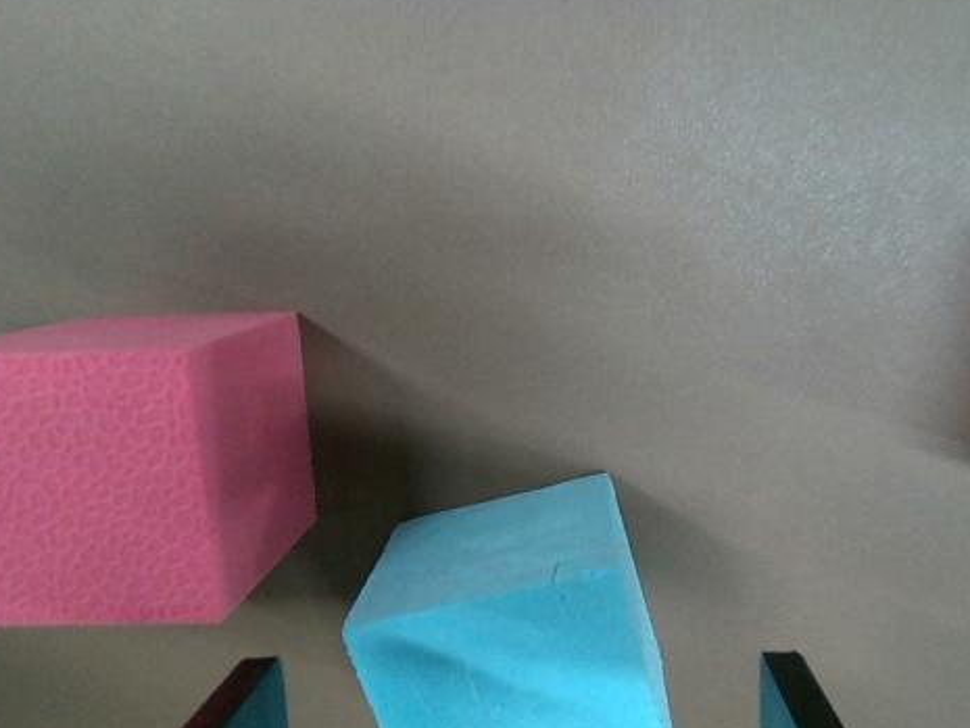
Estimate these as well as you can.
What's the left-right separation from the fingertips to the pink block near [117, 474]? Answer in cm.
left by 8.1 cm
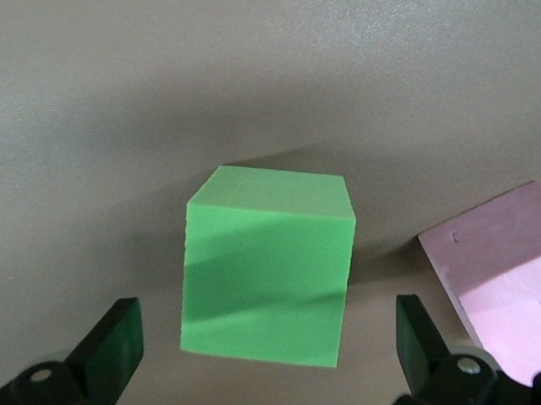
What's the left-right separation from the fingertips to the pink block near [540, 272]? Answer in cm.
right by 9.7 cm
